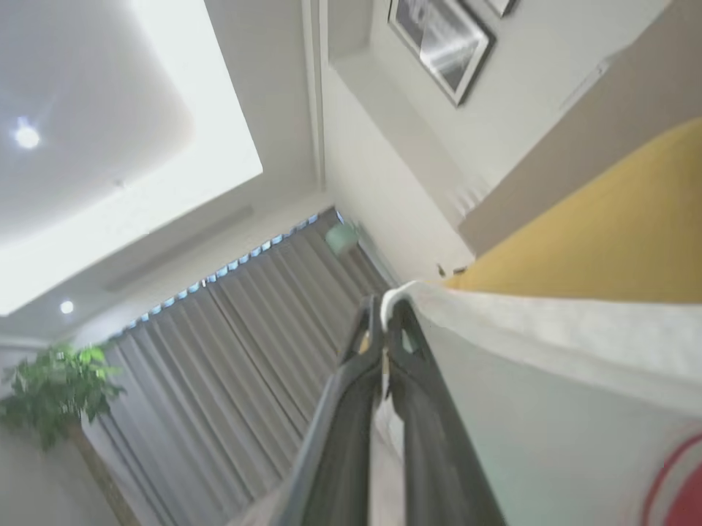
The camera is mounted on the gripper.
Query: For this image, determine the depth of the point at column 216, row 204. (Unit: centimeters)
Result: 323.0 centimeters or so.
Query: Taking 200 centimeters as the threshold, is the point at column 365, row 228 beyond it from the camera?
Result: yes
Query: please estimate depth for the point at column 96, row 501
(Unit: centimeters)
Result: Around 260.5 centimeters.
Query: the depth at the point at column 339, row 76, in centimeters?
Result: About 213.7 centimeters from the camera.
